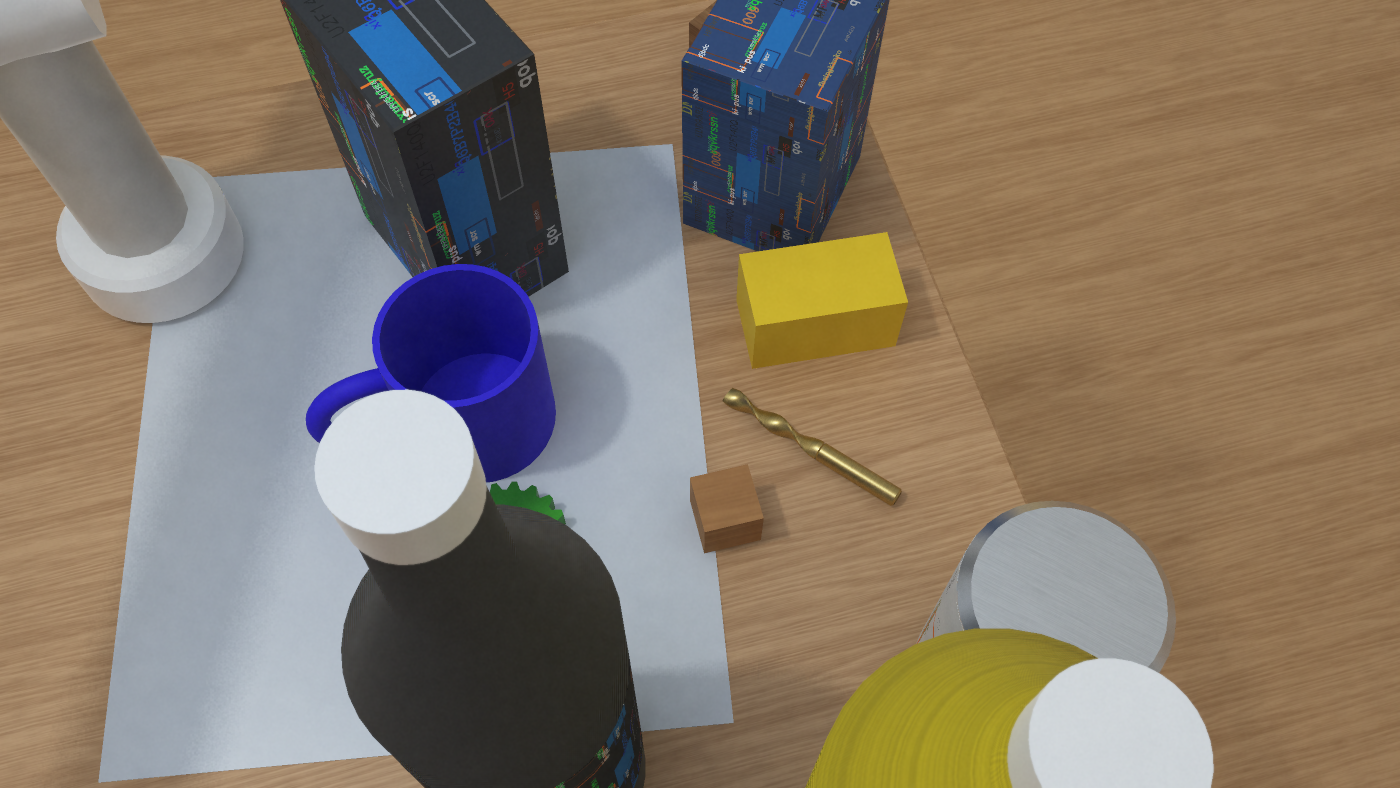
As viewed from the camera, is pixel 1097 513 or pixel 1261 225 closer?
pixel 1097 513

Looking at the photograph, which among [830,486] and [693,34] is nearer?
[830,486]

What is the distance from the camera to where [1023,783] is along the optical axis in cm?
21.4

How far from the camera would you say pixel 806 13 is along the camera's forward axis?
1.763 ft

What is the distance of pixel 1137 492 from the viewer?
1.430 m

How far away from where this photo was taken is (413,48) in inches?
18.93

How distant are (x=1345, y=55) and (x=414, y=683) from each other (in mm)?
1785

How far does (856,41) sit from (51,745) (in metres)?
0.436

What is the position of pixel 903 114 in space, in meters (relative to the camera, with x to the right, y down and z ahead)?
(0.268, -0.368, 1.674)

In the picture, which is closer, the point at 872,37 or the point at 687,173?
the point at 872,37

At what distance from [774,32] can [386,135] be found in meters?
0.168

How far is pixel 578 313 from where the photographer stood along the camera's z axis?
1.989 feet

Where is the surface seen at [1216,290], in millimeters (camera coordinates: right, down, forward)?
(630, -126, 1553)

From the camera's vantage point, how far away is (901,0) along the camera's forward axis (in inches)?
69.54

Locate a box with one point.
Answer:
(438,131)

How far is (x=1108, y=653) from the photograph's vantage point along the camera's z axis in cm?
42.1

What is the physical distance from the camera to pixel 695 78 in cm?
53.2

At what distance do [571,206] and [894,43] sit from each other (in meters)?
1.207
